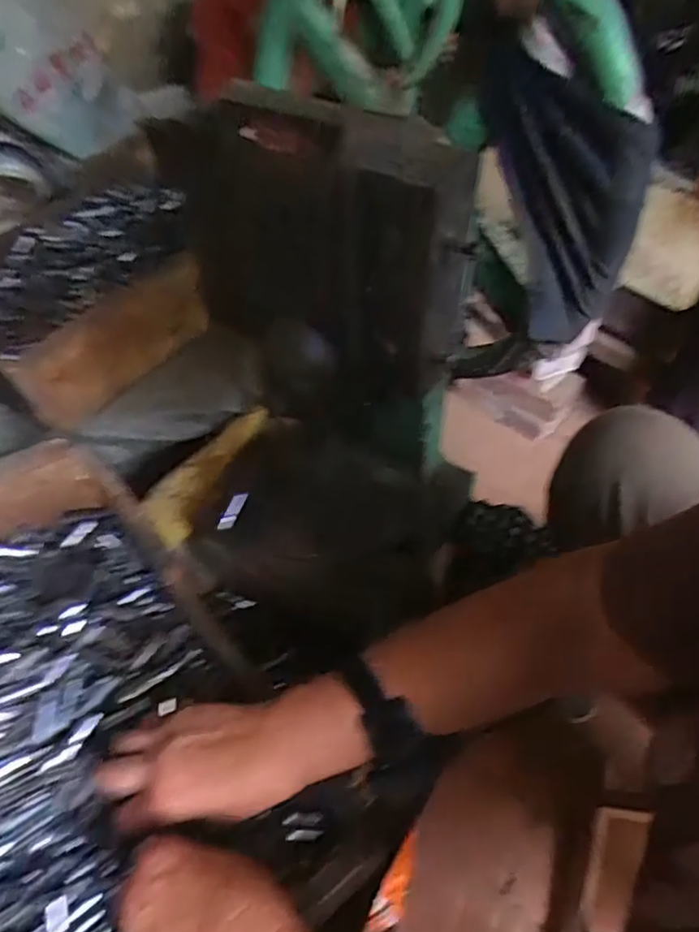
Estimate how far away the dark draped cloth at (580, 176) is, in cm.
46.6
